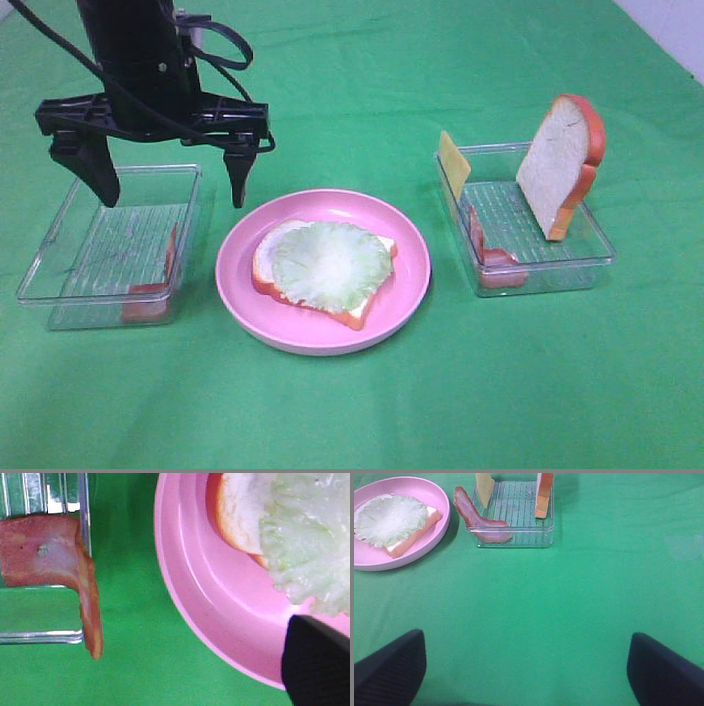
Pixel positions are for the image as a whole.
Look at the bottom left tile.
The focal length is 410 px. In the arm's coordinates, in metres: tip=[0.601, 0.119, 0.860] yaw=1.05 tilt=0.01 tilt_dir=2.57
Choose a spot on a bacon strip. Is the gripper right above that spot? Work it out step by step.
Bacon strip: pixel (48, 551)
Spot straight below the gripper: (113, 517)
Offset right in the picture: about -0.037 m
Offset up in the picture: about -0.020 m
Picture right, in the arm's axes = (cos(yaw), sin(yaw)) = (cos(1.05), sin(1.05)) = (0.498, 0.867)
Picture up, in the arm's axes = (-sin(yaw), cos(yaw)) = (-0.867, 0.498)
Move = offset right * picture right + offset up * picture up = -0.037 * (0.498, 0.867) + (-0.020) * (-0.867, 0.498) = (-0.001, -0.042) m
Target = tip + move = (0.601, 0.119) + (-0.001, -0.042) = (0.600, 0.077) m
Distance to move = sqrt((-0.001)^2 + (-0.042)^2) = 0.042 m
Lined up (within 0.02 m)? 0.042 >= 0.02, so no
